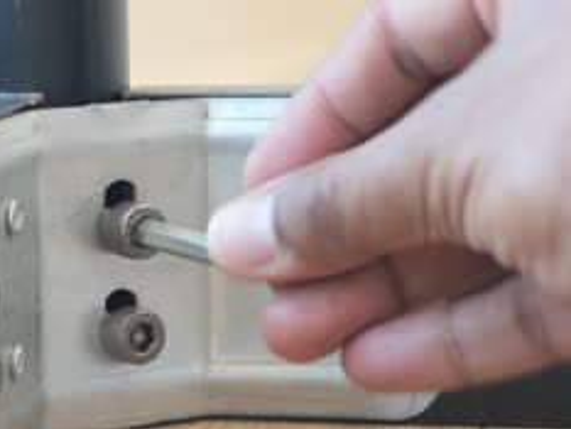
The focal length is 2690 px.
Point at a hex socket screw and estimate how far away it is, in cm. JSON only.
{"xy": [133, 337], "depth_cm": 61.1}
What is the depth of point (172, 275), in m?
0.618
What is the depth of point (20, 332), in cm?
59.0
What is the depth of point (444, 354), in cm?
53.0
